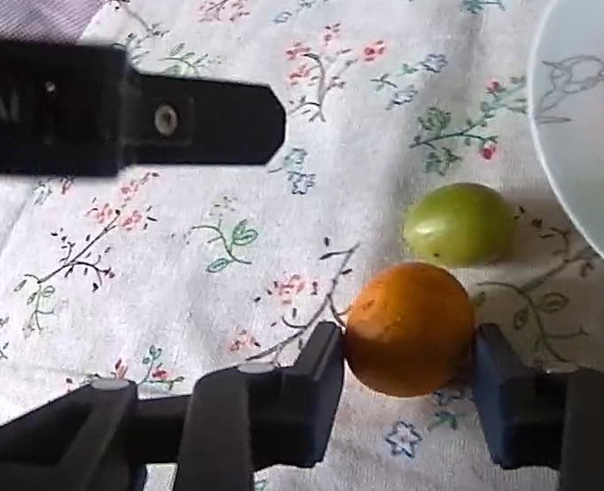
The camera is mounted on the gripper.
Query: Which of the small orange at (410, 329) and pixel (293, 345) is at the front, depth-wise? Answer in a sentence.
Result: The small orange at (410, 329) sits closer.
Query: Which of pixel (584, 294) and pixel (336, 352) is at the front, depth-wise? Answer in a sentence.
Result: Pixel (336, 352) sits closer.
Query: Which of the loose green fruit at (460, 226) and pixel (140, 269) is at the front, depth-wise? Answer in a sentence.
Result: The loose green fruit at (460, 226) sits closer.
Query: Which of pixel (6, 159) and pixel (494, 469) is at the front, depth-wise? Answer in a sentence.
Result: Pixel (6, 159) sits closer.
